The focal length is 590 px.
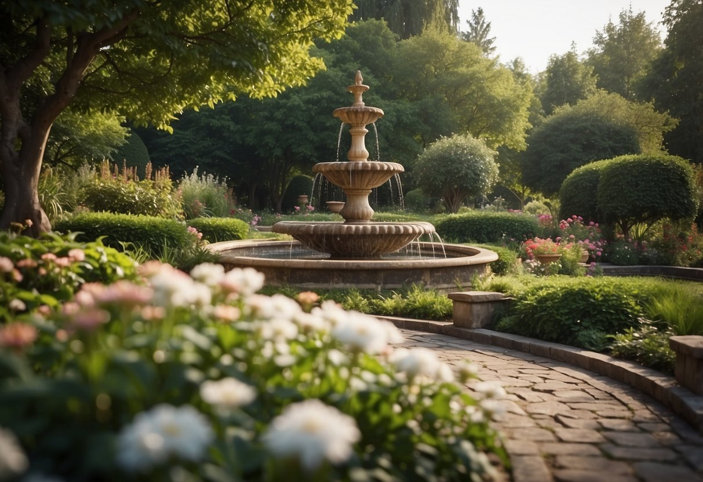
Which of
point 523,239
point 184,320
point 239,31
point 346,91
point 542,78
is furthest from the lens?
point 542,78

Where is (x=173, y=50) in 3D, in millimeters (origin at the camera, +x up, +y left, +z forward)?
(3166, 2950, 9789)

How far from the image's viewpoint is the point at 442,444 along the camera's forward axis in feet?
8.46

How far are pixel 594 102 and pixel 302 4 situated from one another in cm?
2730

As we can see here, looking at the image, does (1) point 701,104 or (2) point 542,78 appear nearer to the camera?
(1) point 701,104

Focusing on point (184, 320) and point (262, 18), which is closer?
point (184, 320)

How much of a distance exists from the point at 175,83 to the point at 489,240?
934 centimetres

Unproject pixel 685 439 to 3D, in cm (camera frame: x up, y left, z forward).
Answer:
(-124, -209, 370)

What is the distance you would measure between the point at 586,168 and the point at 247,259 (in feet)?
42.6

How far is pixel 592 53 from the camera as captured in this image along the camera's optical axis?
164ft

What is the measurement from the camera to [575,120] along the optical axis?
1273 inches

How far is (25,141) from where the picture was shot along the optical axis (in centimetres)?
1022

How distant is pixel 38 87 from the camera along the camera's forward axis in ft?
45.6

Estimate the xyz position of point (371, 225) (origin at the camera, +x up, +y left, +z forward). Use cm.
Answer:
(26, -33, 950)

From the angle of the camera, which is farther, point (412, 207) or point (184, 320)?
point (412, 207)

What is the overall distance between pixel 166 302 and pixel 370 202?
30.8m

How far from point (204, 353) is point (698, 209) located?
62.8ft

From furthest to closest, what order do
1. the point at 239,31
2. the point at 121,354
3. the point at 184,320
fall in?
the point at 239,31 → the point at 184,320 → the point at 121,354

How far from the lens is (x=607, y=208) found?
1588 cm

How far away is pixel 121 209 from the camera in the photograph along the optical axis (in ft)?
46.3

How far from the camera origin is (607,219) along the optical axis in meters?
16.2

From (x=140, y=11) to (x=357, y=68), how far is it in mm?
23519

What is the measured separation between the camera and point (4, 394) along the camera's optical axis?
62.7 inches
